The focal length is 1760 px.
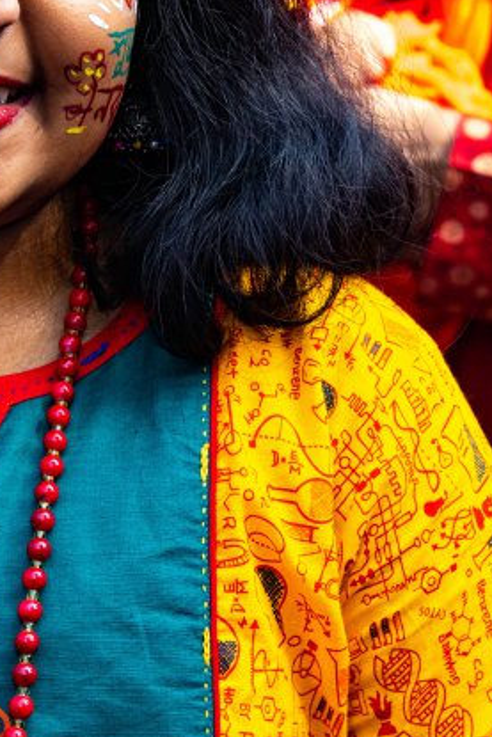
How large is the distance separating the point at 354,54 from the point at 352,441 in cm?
55

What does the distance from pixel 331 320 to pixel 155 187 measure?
0.23 meters

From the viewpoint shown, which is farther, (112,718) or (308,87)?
(308,87)

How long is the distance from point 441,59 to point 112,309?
770mm

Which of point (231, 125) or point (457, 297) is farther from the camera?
point (457, 297)

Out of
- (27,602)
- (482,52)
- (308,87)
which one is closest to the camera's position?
(27,602)

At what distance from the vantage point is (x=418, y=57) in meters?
2.27

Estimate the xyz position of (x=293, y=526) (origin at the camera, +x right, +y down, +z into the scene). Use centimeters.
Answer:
(4, 14, 160)

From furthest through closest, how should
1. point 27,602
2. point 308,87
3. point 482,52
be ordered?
point 482,52
point 308,87
point 27,602

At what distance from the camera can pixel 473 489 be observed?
166 centimetres

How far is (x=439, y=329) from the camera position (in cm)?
220

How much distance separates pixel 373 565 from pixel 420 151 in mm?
606

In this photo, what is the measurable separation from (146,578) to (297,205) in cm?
40

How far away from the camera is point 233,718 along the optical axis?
5.13ft

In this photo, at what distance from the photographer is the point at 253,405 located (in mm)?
1634

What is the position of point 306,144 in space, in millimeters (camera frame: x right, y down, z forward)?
(62, -227, 1788)

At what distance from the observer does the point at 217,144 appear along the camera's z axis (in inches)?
68.8

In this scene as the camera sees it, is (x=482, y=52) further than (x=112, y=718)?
Yes

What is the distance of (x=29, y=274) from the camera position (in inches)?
67.1

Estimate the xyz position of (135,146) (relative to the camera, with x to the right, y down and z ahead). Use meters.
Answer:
(-0.11, -0.22, 1.78)

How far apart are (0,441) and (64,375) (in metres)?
0.09

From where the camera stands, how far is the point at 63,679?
1.56 m

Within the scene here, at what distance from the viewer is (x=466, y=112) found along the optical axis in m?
2.14
